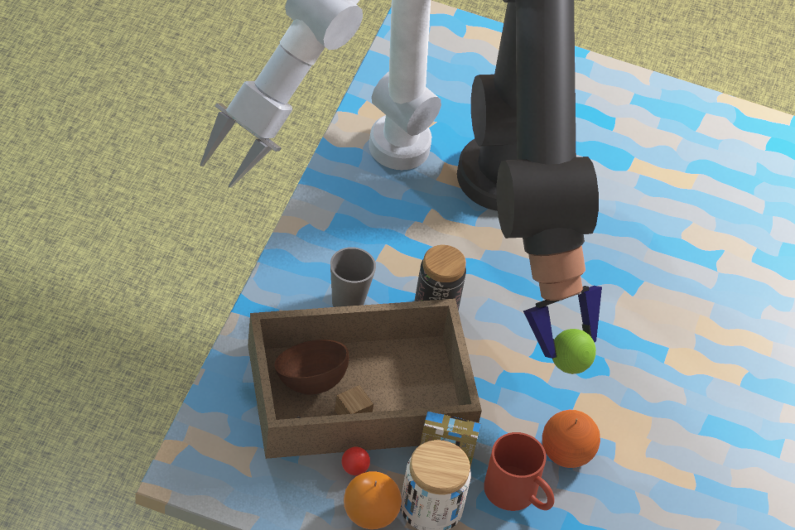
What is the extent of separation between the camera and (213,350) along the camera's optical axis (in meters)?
3.03

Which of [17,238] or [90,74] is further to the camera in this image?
[90,74]

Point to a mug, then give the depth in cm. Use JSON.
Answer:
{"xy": [517, 473], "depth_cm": 294.8}

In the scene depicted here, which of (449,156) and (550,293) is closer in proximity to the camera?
(550,293)

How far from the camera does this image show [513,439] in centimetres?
290.3

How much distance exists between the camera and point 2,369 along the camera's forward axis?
3.95m

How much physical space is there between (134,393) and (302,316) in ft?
3.37

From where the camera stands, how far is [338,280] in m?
3.03

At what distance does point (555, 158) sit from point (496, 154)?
1.191ft

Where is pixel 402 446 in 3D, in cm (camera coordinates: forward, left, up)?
(296.0, -0.6, -25.7)

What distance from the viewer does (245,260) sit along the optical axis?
417.6cm

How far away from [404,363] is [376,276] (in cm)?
16.8

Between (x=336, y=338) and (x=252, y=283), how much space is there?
165 millimetres

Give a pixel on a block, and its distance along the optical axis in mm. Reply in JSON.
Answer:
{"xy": [353, 402], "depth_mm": 2951}

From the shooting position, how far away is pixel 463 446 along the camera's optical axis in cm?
289.6

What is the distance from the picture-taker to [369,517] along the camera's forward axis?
2821 mm

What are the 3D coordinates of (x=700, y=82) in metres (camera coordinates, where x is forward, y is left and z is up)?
(4.631, -0.669, 0.404)

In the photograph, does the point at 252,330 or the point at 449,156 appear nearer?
the point at 252,330

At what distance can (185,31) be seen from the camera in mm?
4568
